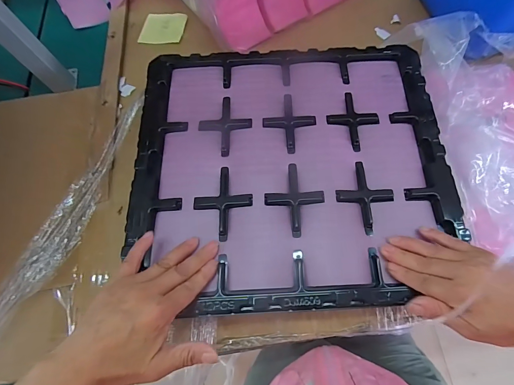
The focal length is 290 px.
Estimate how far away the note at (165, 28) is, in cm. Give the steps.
Edge pixels: (137, 41), (187, 15)
Actual size ≈ 9.9 cm
Apparent size = sqrt((187 - 137)^2 + (41 - 15)^2) = 56 px
Distance = focal length * actual size / apparent size = 290 * 9.9 / 56 = 51.3 cm
